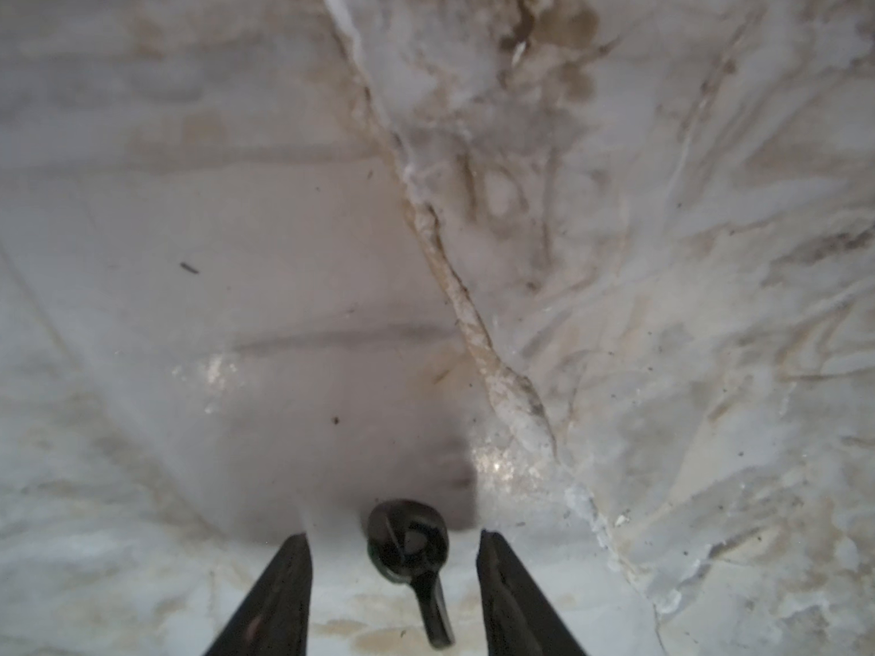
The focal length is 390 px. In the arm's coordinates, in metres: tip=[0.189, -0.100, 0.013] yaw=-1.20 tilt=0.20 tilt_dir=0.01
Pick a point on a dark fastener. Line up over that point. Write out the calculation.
Dark fastener: at (409, 543)
Where the gripper would land: (395, 559)
Gap right in the picture ≈ 0.003 m
Gap up in the picture ≈ 0.003 m
Picture right, in the arm's axes = (cos(yaw), sin(yaw)) = (cos(-1.20), sin(-1.20)) = (0.362, -0.932)
Picture up, in the arm's axes = (-sin(yaw), cos(yaw)) = (0.932, 0.362)
Move = gap right × picture right + gap up × picture up = 0.003 × (0.362, -0.932) + 0.003 × (0.932, 0.362) = (0.004, -0.002) m
Target = tip + move = (0.189, -0.100) + (0.004, -0.002) = (0.193, -0.102) m
Distance to move = √(0.004² + (-0.002)²) = 0.004 m
Lined up to begin with (within 0.02 m)? 0.004 < 0.02, so yes
